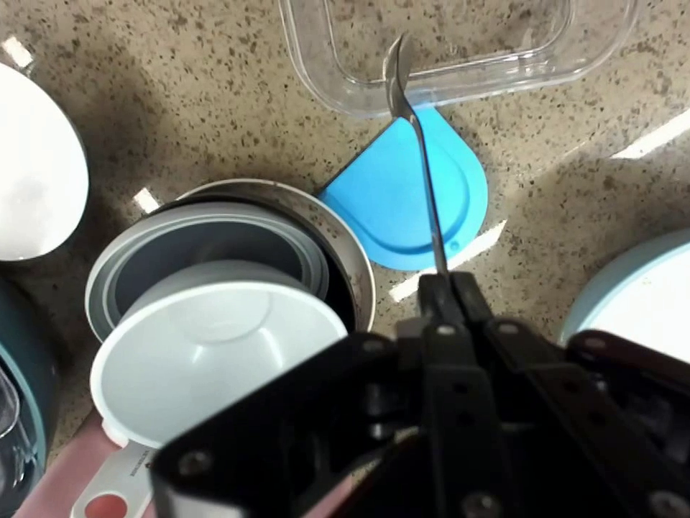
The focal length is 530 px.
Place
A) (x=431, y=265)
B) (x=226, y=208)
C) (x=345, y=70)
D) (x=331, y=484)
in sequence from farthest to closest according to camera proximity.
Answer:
(x=431, y=265) > (x=345, y=70) > (x=226, y=208) > (x=331, y=484)

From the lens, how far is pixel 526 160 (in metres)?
0.373

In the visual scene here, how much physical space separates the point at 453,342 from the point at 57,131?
300 mm

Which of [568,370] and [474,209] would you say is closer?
[568,370]

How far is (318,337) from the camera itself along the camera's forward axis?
1.091ft

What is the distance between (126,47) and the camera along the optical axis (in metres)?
0.355

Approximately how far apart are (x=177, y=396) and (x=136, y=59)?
0.745 feet

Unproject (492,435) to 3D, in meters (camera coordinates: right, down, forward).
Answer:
(0.024, 0.028, 0.084)

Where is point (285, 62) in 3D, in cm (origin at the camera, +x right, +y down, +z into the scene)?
(-4.0, -13.2, 35.5)

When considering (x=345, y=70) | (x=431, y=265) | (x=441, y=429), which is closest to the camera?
(x=441, y=429)

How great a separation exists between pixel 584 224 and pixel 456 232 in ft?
0.320

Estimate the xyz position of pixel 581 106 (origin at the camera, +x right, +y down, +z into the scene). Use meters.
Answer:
(0.162, -0.104, 0.358)

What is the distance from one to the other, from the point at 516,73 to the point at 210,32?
20.5 centimetres

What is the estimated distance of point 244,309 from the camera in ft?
1.176

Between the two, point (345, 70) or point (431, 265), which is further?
point (431, 265)

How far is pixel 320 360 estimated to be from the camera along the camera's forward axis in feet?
0.379

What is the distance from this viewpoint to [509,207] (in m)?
0.386

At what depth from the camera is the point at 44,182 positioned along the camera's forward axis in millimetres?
349

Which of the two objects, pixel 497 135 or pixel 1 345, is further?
pixel 497 135

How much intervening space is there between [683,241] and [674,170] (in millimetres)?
86

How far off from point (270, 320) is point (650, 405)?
0.904ft

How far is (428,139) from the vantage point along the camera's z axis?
363mm

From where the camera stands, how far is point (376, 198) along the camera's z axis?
0.382m
